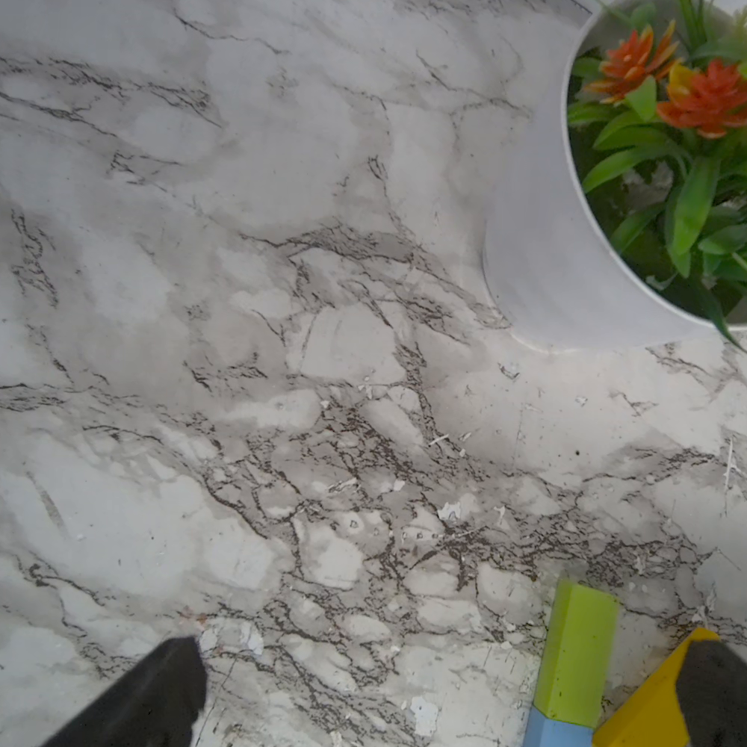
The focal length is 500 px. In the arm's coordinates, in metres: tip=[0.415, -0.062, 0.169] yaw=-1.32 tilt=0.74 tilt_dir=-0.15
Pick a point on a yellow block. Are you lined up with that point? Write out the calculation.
Yellow block: at (642, 738)
Going straight down, the gripper lands at: (327, 555)
Offset right in the picture ≈ 0.163 m
Offset up in the picture ≈ -0.090 m
Picture right, in the arm's axes = (cos(yaw), sin(yaw)) = (cos(-1.32), sin(-1.32)) = (0.248, -0.969)
Picture up, in the arm's axes = (-sin(yaw), cos(yaw)) = (0.969, 0.248)
Move = offset right × picture right + offset up × picture up = 0.163 × (0.248, -0.969) + (-0.090) × (0.969, 0.248) = (-0.047, -0.180) m
Target = tip + move = (0.415, -0.062) + (-0.047, -0.180) = (0.368, -0.242) m
Distance to move = √((-0.047)² + (-0.180)²) = 0.186 m
Lined up (within 0.02 m)? 0.186 ≥ 0.02, so no
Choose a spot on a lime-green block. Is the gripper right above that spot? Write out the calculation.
Lime-green block: at (582, 620)
Going straight down, the gripper lands at: (327, 555)
Offset right in the picture ≈ 0.129 m
Offset up in the picture ≈ -0.033 m
Picture right, in the arm's axes = (cos(yaw), sin(yaw)) = (cos(-1.32), sin(-1.32)) = (0.248, -0.969)
Picture up, in the arm's axes = (-sin(yaw), cos(yaw)) = (0.969, 0.248)
Move = offset right × picture right + offset up × picture up = 0.129 × (0.248, -0.969) + (-0.033) × (0.969, 0.248) = (0.000, -0.133) m
Target = tip + move = (0.415, -0.062) + (0.000, -0.133) = (0.415, -0.195) m
Distance to move = √(0.000² + (-0.133)²) = 0.133 m
Lined up (within 0.02 m)? 0.133 ≥ 0.02, so no
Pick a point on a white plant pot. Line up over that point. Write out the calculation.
White plant pot: at (572, 299)
Going straight down, the gripper lands at: (327, 555)
Offset right in the picture ≈ 0.084 m
Offset up in the picture ≈ 0.100 m
Picture right, in the arm's axes = (cos(yaw), sin(yaw)) = (cos(-1.32), sin(-1.32)) = (0.248, -0.969)
Picture up, in the arm's axes = (-sin(yaw), cos(yaw)) = (0.969, 0.248)
Move = offset right × picture right + offset up × picture up = 0.084 × (0.248, -0.969) + 0.100 × (0.969, 0.248) = (0.118, -0.057) m
Target = tip + move = (0.415, -0.062) + (0.118, -0.057) = (0.533, -0.119) m
Distance to move = √(0.118² + (-0.057)²) = 0.131 m
Lined up already (within 0.02 m)? 0.131 ≥ 0.02, so no
